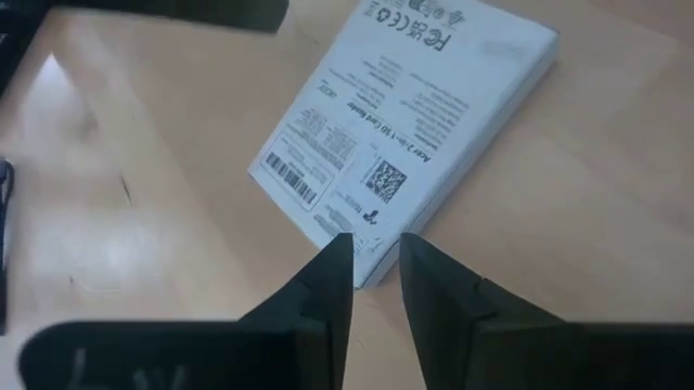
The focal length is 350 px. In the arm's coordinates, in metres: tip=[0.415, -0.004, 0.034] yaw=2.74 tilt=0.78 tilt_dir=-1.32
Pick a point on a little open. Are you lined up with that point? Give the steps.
Little open: at (375, 255)
Where the gripper would land if lowered vertically: (422, 259)
Gap right in the picture ≈ -0.012 m
Gap up in the picture ≈ 0.000 m
Picture right, in the arm's axes = (cos(yaw), sin(yaw)) = (cos(2.74), sin(2.74)) = (-0.920, 0.391)
Picture up, in the arm's axes = (-sin(yaw), cos(yaw)) = (-0.391, -0.920)
Move = gap right × picture right + gap up × picture up = -0.012 × (-0.920, 0.391) + 0.000 × (-0.391, -0.920) = (0.011, -0.005) m
Goal = tip + move = (0.415, -0.004) + (0.011, -0.005) = (0.426, -0.009) m
Length of the move = √(0.011² + (-0.005)²) = 0.012 m
Lined up (within 0.02 m)? 0.012 < 0.02, so yes
